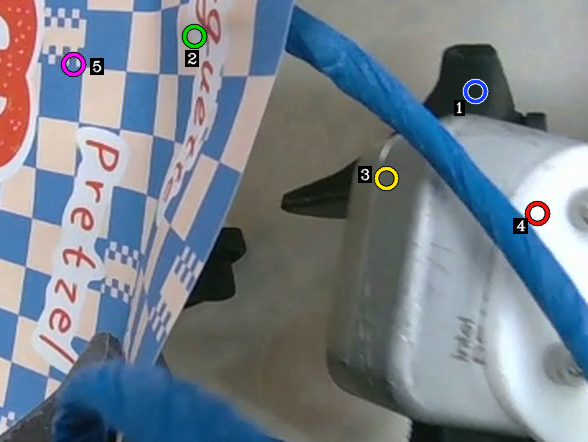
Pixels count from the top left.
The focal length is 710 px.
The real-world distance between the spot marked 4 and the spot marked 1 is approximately 0.065 metres.
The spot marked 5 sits 0.152 metres from the camera.
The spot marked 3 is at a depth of 0.111 metres.
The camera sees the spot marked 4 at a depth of 0.101 metres.
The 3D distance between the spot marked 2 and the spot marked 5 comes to 0.038 metres.
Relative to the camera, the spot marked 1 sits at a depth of 0.160 metres.
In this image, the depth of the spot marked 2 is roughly 0.129 metres.
